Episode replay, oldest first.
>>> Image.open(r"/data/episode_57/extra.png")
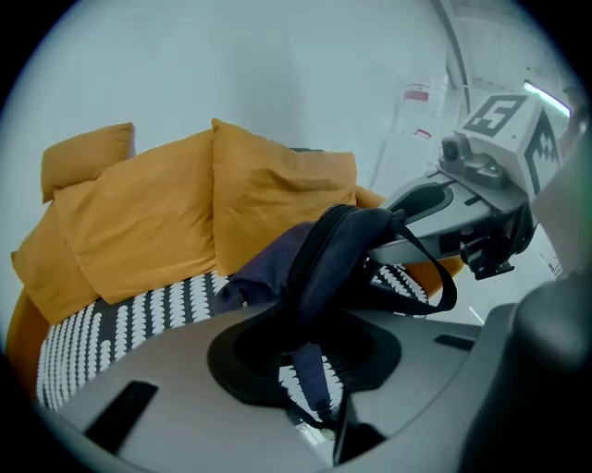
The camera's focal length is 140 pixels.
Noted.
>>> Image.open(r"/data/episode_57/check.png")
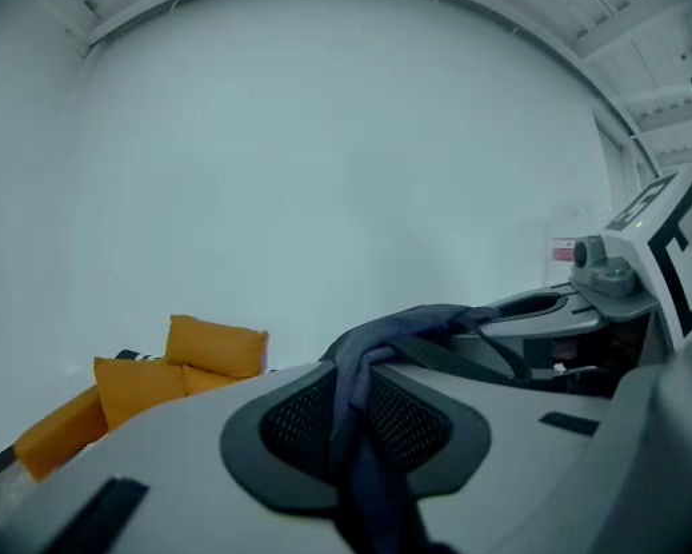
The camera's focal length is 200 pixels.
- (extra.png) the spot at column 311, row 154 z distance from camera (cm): 37
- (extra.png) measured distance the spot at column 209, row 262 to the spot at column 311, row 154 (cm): 42
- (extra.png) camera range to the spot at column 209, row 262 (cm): 34
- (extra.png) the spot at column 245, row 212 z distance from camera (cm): 29
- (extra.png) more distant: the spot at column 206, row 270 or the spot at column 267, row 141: spot at column 206, row 270
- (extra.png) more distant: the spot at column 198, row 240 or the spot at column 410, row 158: spot at column 410, row 158
